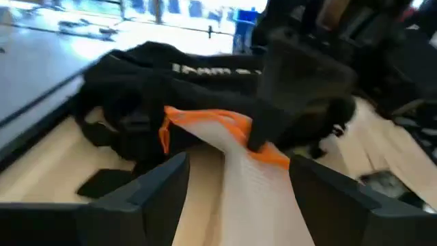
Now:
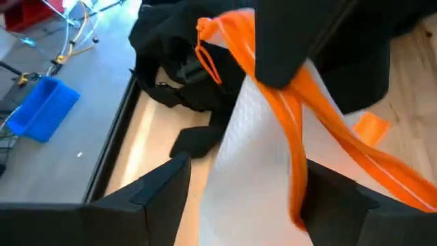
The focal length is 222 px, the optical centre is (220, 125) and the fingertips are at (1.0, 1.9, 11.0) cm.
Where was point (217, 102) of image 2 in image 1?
[144, 156]
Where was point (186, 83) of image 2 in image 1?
[126, 130]
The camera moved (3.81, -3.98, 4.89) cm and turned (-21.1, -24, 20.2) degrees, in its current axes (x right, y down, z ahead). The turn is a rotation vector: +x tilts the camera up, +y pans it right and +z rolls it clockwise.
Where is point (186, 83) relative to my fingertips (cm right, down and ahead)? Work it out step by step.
Same point in image 1: (126, 130)
Lens distortion: small
With the camera's turn undone = (126, 130) rotated by (21.1, 24, -20.2) degrees = (214, 64)
Disparity in x = 214 - 186 = 28 px
Pixels from centre = 214 - 220 = -6 px
Depth = (focal length · move right - pixels from centre · move ahead) / disparity = (222 · 3.81 - (-6) · 4.89) / 28 = (845.82 - (-29.34)) / 28 = 875.16 / 28 = 31.3 cm
Right of the camera = (x - centre x) · depth / focal length = (186 - 220) · 31.3 / 222 = -4.8 cm
Down from the camera = (y - centre y) · depth / focal length = (83 - 125) · 31.3 / 222 = -5.9 cm
From the fingertips = (right, down, depth) - fingertips = (-4.8, -5.9, 31.3) - (1.0, 1.9, 11.0) = (-5.8, -7.8, 20.3) cm
Would closing now pinch that exact spot? no
